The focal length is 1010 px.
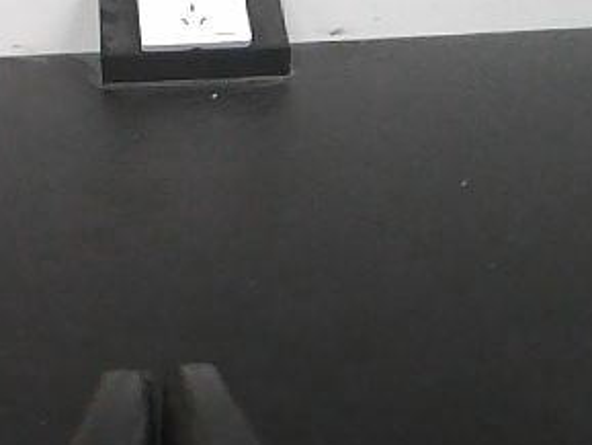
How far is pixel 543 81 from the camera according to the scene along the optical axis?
2.545 feet

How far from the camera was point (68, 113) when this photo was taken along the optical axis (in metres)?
0.701

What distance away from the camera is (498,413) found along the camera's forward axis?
406mm

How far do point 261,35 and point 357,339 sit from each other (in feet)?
1.266

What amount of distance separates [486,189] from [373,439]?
246mm

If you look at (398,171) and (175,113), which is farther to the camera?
(175,113)

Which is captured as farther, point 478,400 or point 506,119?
point 506,119

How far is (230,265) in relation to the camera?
1.659ft

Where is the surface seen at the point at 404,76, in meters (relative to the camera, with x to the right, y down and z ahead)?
(0.082, -0.111, 0.783)

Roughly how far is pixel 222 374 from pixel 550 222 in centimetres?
22.3

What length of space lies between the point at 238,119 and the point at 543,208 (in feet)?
0.717

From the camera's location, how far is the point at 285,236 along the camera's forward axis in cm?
53.6

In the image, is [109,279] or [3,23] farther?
[3,23]

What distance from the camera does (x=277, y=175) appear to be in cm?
61.1

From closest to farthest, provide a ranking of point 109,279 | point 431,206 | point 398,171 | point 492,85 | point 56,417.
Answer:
point 56,417, point 109,279, point 431,206, point 398,171, point 492,85

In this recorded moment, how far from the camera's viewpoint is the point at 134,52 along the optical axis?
2.476ft

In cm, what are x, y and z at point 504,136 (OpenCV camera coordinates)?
(13.3, -5.6, 67.4)

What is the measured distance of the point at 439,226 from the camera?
55.4 centimetres

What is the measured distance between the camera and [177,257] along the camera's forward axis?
51.3cm

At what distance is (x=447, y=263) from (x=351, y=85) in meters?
0.282

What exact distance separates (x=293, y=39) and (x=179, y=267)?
0.413 meters

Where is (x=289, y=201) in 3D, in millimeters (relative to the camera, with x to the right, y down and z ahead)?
(-4, -12, 577)

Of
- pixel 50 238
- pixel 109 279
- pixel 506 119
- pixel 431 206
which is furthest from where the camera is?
pixel 506 119
